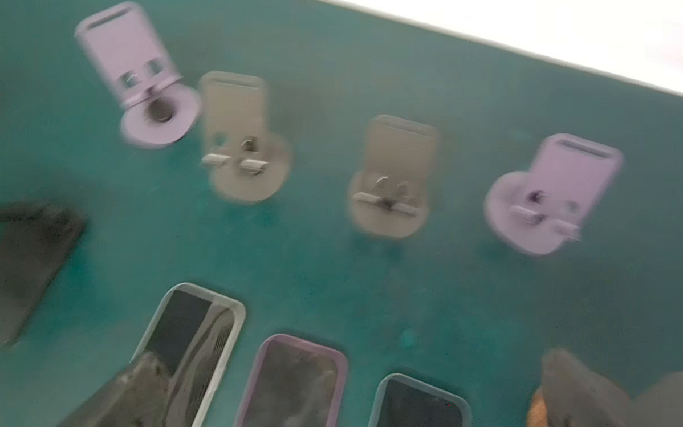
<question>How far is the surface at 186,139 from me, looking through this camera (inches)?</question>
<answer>Roughly 17.1 in.</answer>
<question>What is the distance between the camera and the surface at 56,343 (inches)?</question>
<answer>I'd say 14.0 in.</answer>
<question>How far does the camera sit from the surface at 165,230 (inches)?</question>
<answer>15.5 in.</answer>
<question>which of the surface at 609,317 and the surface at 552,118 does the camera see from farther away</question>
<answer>The surface at 552,118 is further away.</answer>
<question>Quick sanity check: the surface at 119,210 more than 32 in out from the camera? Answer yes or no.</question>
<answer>no</answer>
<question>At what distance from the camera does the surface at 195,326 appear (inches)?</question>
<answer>About 14.1 in from the camera.</answer>
